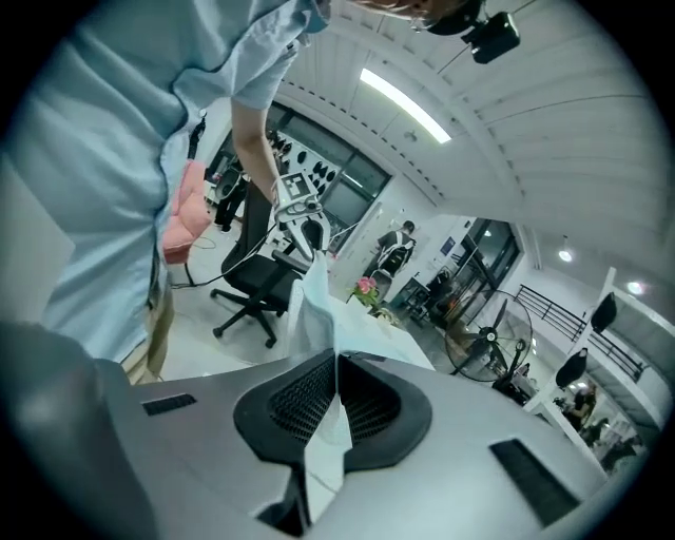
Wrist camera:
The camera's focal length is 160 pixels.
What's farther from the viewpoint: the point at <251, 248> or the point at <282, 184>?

the point at <251, 248>

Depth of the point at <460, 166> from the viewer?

1.81 m

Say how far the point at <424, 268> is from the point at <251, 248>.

3.78 m

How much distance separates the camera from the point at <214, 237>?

1.74 m

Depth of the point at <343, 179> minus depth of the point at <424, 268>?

-0.50 m

